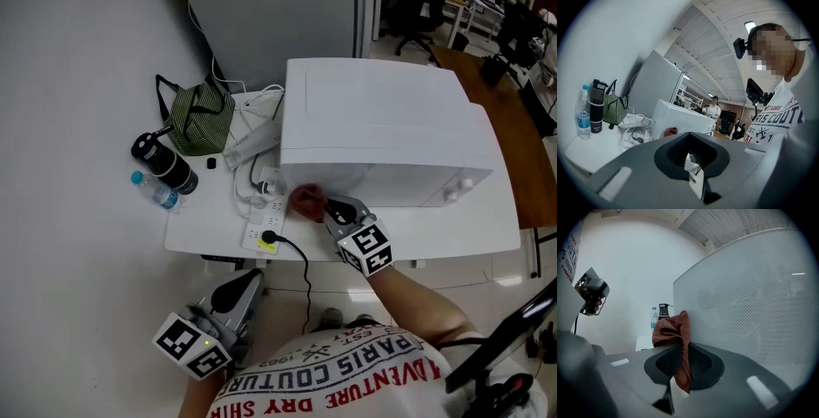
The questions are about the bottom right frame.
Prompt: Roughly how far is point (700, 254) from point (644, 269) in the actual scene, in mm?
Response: 1196 millimeters

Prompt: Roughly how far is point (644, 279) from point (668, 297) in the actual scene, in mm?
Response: 289 millimeters

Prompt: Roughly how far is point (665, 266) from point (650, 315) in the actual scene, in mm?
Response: 555 millimeters

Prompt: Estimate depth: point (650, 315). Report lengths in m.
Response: 0.485 meters

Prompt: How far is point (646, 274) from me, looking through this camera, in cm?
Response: 46.8 centimeters

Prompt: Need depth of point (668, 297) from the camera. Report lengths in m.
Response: 0.604 meters

